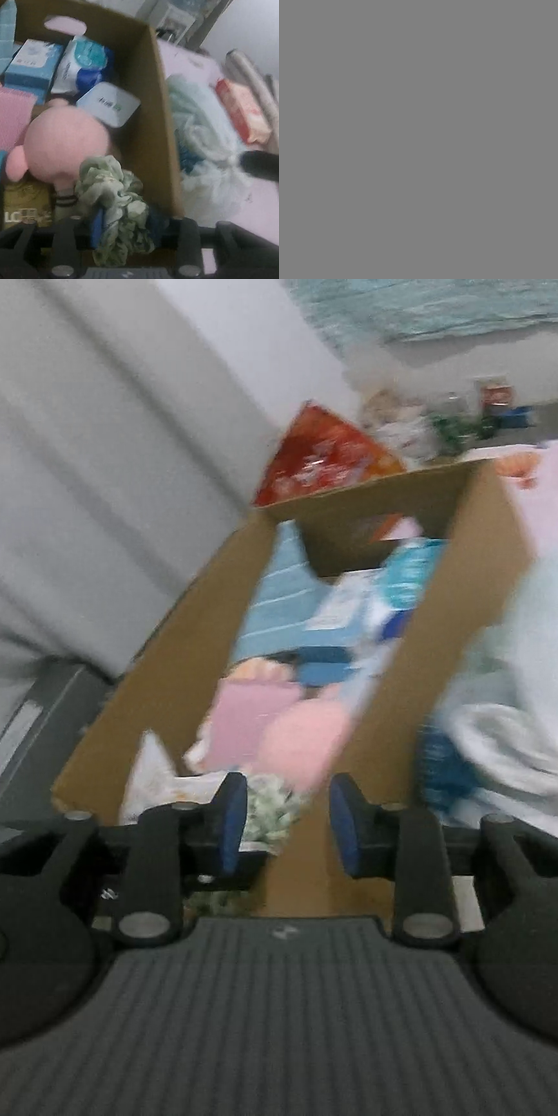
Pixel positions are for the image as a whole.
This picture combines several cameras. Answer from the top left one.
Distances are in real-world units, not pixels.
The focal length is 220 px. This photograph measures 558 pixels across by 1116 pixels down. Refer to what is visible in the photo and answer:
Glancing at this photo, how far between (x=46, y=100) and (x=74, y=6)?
0.17 m

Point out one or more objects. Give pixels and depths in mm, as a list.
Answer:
- crumpled white plastic bag (208, 158): 251 mm
- round pink plush toy (67, 143): 200 mm
- open brown cardboard box (153, 83): 253 mm

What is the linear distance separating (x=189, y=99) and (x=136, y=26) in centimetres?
17.3

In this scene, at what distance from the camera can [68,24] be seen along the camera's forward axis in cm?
33.1

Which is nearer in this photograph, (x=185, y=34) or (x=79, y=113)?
(x=79, y=113)

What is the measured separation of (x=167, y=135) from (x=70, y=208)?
0.12 meters

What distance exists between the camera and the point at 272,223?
15.16 inches

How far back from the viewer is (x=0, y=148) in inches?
7.45

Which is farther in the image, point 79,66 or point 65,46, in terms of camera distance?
point 65,46

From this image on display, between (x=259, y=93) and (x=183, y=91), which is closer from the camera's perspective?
(x=183, y=91)

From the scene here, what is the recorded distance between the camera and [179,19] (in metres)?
1.49

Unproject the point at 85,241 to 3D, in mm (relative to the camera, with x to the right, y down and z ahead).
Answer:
(-24, 46, 88)

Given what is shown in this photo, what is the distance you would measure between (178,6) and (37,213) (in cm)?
172.1

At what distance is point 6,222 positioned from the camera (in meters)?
0.17

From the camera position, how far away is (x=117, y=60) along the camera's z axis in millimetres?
385

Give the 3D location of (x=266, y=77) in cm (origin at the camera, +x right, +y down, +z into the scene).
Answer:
(52.0, -26.3, 74.5)

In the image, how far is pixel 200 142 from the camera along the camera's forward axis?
251 millimetres

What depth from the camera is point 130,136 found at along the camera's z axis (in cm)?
26.1
